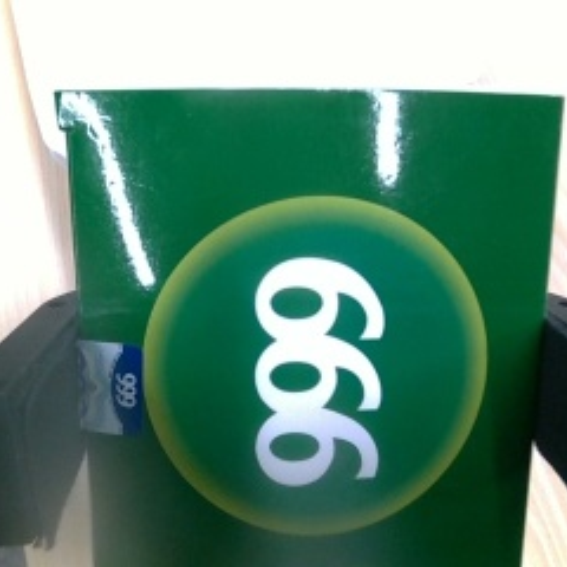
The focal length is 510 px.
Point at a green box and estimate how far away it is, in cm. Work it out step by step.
Pixel: (313, 225)
Edge pixels: (81, 328), (542, 328)
Apparent size = 542 - 81 = 461 px
Actual size ~ 7.4 cm
Distance from the camera = focal length * actual size / apparent size = 510 * 7.4 / 461 = 8.2 cm
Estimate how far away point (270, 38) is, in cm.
34.0
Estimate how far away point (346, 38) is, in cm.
34.2
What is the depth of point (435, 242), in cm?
7.9
